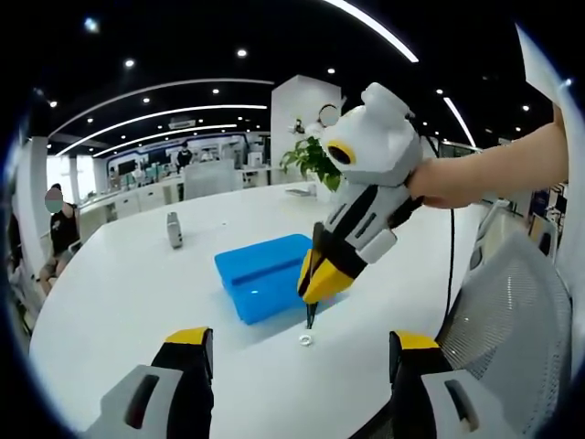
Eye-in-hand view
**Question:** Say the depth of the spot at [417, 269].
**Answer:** Approx. 34.5 centimeters.

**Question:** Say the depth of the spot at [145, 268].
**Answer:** Approx. 32.5 centimeters.

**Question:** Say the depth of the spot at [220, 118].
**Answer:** Approx. 386.8 centimeters.

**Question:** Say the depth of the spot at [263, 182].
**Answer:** Approx. 361.7 centimeters.

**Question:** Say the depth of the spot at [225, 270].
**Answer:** Approx. 29.3 centimeters.

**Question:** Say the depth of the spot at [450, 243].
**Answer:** Approx. 45.1 centimeters.

